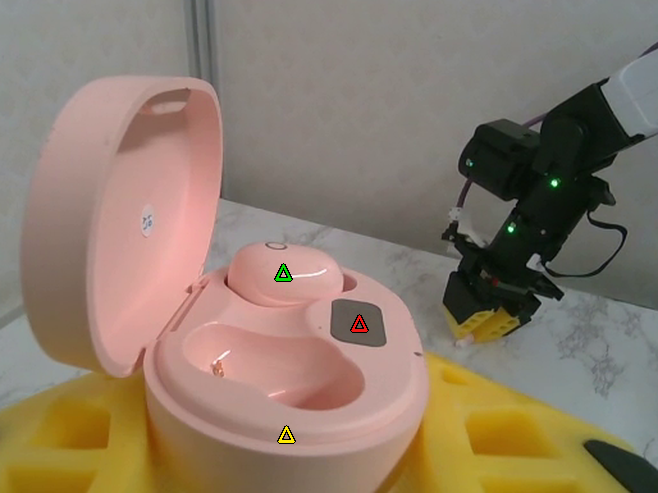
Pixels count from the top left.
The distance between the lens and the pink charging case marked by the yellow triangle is five centimetres.
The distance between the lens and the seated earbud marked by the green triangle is nine centimetres.
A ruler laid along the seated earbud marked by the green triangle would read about two centimetres.
